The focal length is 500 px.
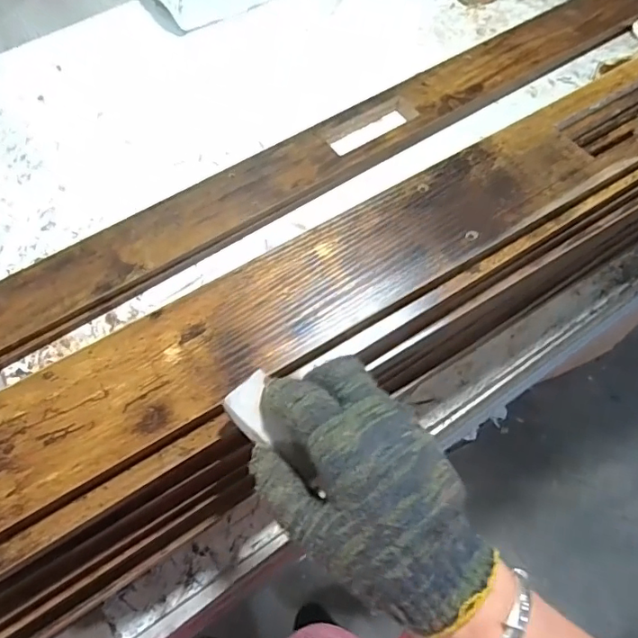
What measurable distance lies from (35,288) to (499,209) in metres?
0.48

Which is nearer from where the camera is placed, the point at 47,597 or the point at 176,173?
the point at 47,597

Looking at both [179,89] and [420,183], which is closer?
[420,183]

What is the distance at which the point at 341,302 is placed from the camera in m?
0.35

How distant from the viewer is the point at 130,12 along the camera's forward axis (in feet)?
2.74

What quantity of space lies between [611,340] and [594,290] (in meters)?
1.02

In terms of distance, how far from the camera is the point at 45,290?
1.758 ft

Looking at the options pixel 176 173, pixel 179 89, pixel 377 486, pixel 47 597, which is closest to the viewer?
pixel 377 486

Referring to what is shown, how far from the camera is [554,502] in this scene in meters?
1.31

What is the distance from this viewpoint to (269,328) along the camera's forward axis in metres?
0.34

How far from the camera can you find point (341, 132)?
67.4 cm

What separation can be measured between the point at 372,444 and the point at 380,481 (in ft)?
0.06

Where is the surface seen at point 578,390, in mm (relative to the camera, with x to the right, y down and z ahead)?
(728, 205, 1467)

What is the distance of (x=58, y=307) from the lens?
1.722 ft

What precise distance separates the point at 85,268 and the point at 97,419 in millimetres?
300

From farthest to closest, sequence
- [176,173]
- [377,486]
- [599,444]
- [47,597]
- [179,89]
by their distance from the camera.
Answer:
[599,444], [179,89], [176,173], [47,597], [377,486]

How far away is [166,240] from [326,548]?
0.43m

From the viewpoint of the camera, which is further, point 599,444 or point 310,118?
point 599,444

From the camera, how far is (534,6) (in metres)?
0.85

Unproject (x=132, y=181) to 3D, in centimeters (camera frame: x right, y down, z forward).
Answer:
(-24.5, -17.9, 65.1)

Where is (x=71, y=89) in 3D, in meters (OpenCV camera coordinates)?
(-0.369, -0.339, 0.736)

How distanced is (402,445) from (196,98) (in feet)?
2.12

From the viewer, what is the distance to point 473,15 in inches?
32.77
